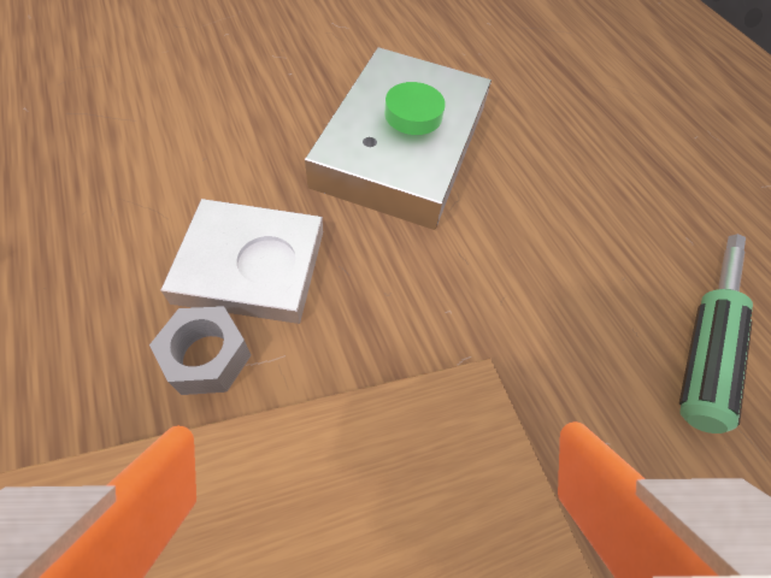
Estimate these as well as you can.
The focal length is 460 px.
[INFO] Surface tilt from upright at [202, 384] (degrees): 2
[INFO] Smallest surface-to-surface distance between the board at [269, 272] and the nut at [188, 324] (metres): 0.005
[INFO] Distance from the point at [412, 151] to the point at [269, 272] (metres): 0.099
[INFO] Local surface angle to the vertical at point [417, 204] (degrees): 0
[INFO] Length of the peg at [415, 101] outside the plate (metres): 0.009
